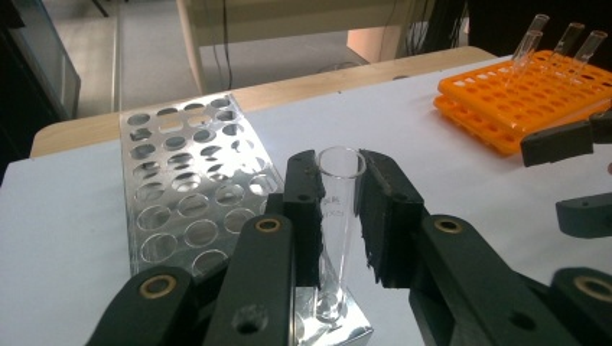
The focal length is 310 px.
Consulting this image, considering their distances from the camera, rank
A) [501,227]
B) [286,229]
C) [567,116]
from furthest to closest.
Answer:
[567,116] → [501,227] → [286,229]

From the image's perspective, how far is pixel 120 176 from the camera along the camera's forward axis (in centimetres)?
32.1

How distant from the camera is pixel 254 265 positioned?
0.199 ft

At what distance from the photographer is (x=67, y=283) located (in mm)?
236

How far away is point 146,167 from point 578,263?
357 millimetres

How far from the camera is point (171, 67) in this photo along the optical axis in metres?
2.042

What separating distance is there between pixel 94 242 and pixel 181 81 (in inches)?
72.18

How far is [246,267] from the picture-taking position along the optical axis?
6.0cm

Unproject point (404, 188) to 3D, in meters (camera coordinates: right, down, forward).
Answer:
(0.027, 0.004, 0.084)

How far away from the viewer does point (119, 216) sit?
0.283 meters

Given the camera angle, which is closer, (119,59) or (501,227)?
(501,227)

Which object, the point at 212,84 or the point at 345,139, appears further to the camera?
the point at 212,84

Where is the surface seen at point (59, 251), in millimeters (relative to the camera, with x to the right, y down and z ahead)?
(-202, 65, 256)

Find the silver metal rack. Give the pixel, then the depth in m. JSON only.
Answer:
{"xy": [179, 189], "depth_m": 0.210}

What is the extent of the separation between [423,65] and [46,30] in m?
1.715

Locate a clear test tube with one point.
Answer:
[339, 216]

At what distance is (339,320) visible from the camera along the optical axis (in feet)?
0.489

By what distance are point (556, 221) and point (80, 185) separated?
1.528 feet

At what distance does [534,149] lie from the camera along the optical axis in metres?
0.223
